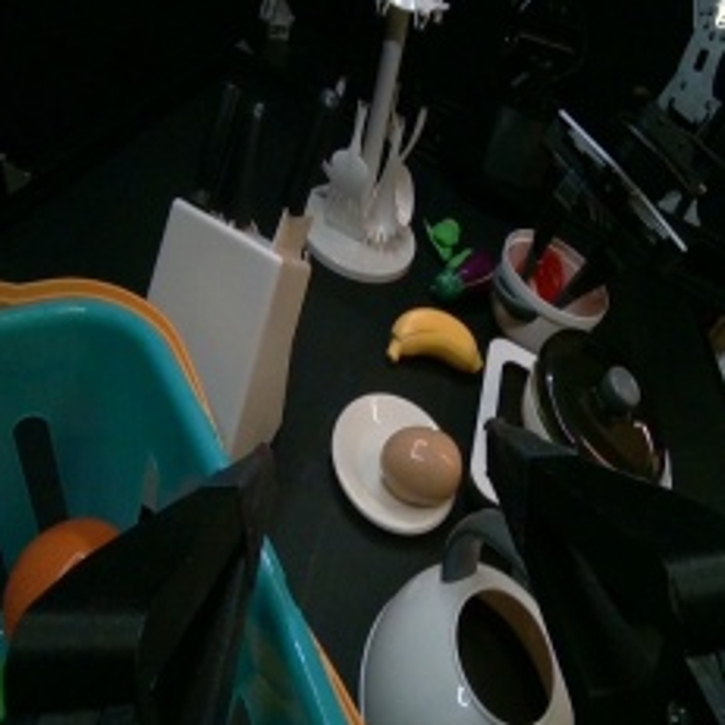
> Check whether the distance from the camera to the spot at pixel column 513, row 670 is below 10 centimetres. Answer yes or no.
no
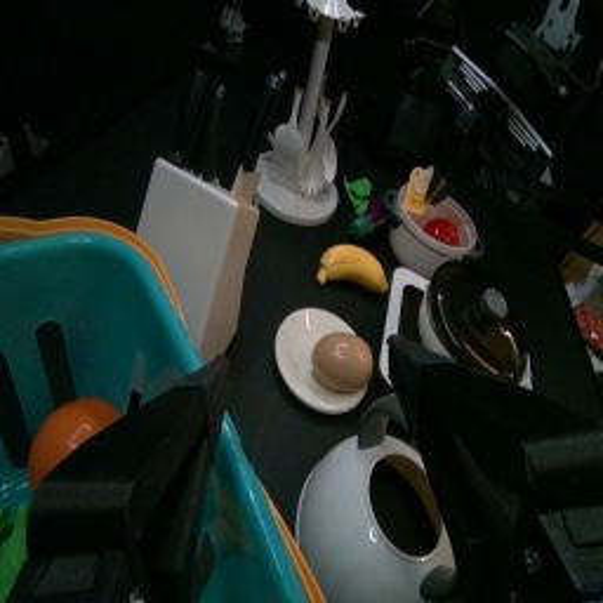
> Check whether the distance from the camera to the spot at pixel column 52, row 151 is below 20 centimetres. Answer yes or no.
no
